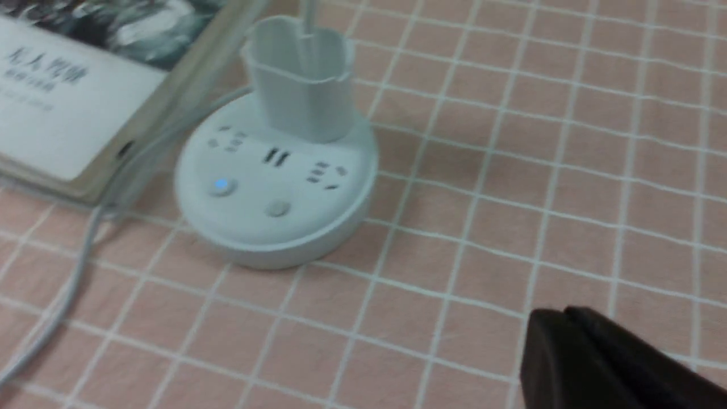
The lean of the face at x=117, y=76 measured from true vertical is 87°.
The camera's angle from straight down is 31°.
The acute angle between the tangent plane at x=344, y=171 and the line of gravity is 88°.
